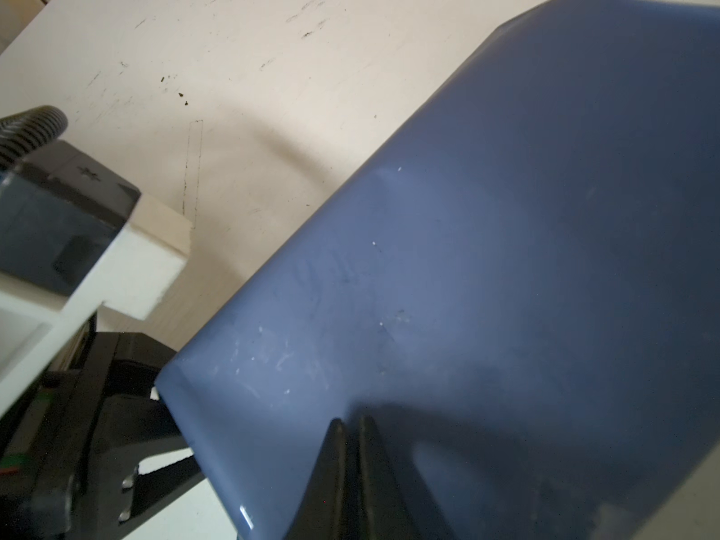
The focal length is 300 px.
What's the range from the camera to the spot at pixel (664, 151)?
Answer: About 10.0 cm.
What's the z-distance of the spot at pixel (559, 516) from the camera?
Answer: Roughly 8.5 cm from the viewpoint.
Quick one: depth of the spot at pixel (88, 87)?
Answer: About 27.8 cm from the camera.
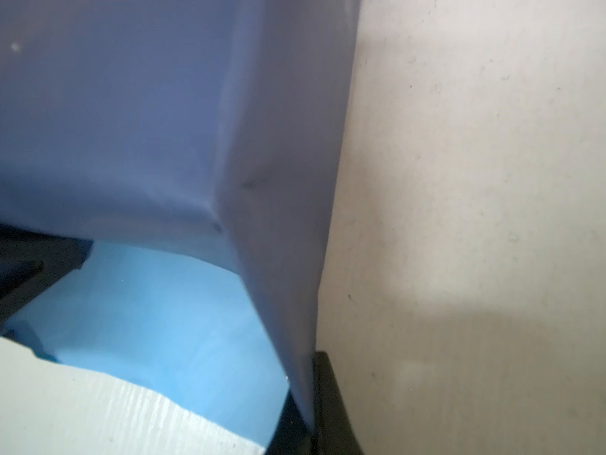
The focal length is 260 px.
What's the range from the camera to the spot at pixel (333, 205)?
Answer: About 11.2 cm.
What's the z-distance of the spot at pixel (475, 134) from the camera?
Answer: Roughly 10.0 cm from the viewpoint.
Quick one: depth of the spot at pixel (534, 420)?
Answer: About 7.8 cm from the camera.
